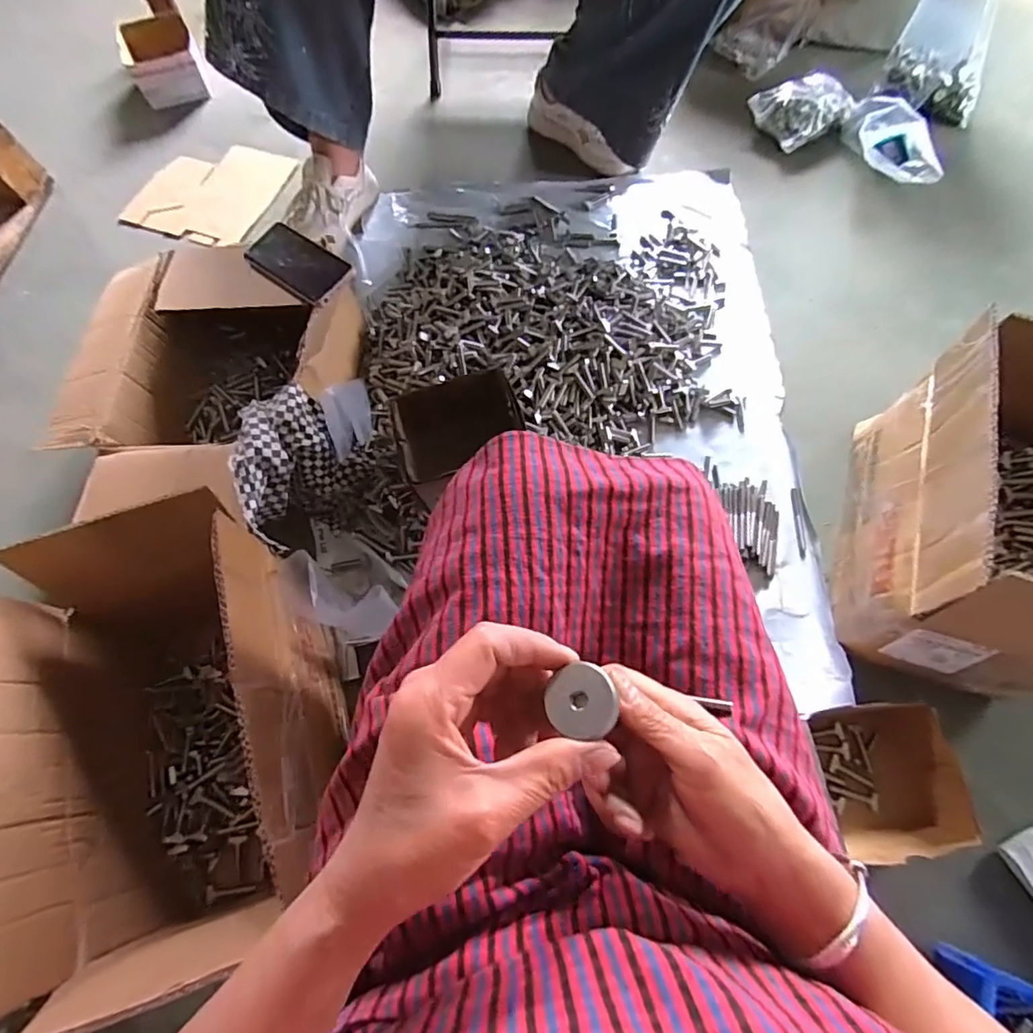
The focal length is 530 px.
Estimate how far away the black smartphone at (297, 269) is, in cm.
71.1
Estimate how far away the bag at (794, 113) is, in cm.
103.0
